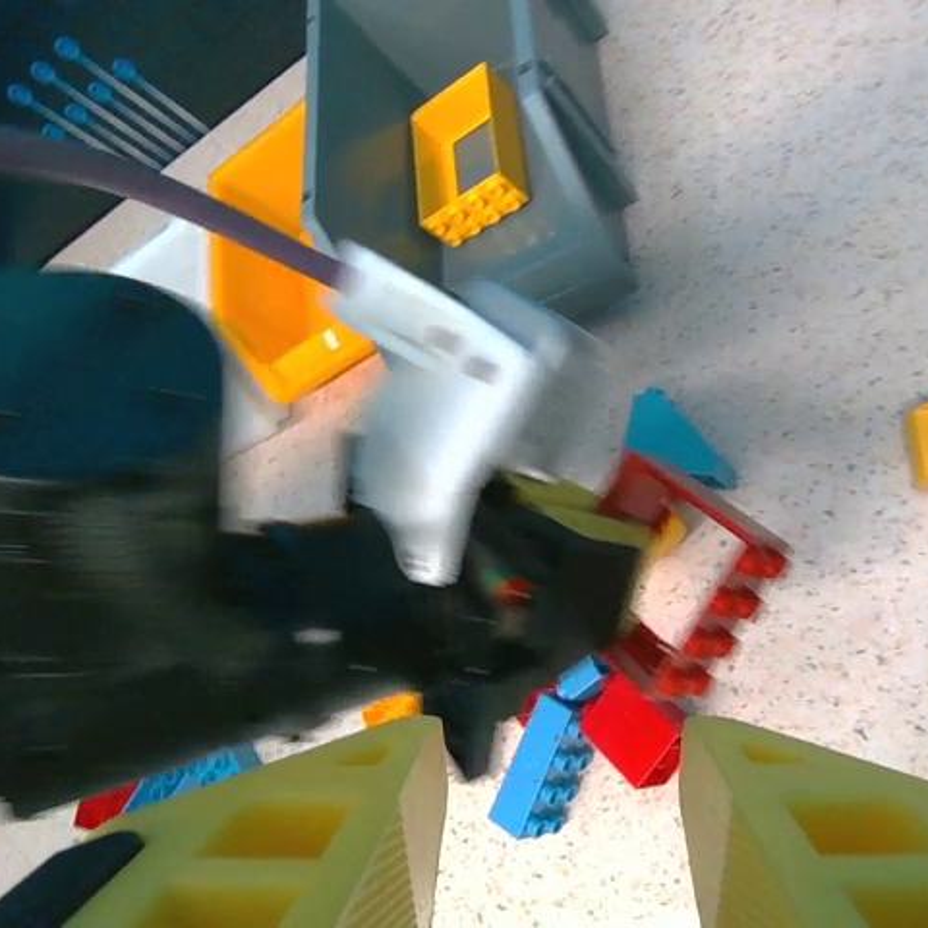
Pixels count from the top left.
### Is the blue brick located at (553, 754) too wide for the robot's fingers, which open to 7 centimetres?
No

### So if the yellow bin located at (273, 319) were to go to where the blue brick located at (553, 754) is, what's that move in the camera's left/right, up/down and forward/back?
Right 19.9 centimetres / down 23.7 centimetres / back 19.5 centimetres

